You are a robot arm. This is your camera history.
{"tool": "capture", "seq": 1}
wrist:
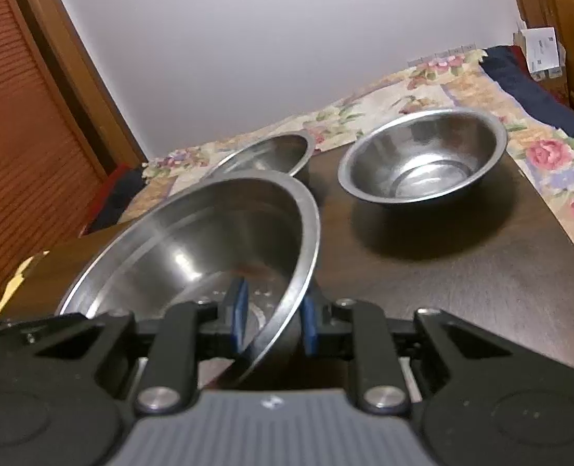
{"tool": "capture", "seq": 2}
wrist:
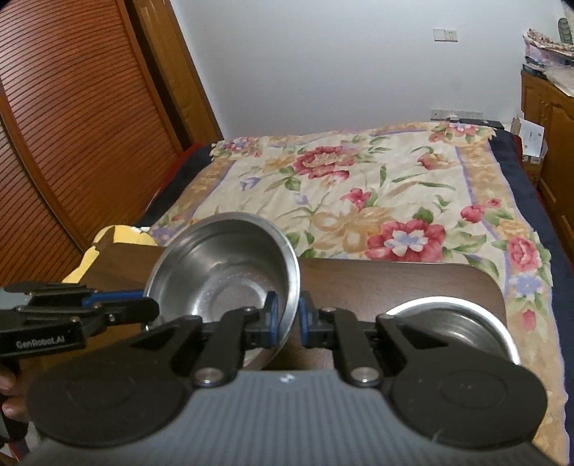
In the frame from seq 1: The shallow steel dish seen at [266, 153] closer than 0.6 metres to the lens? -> yep
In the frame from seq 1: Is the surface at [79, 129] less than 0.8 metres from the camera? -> nope
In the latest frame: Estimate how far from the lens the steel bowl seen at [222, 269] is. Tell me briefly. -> Estimated at 0.20 metres.
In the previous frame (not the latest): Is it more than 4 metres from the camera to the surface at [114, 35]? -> nope
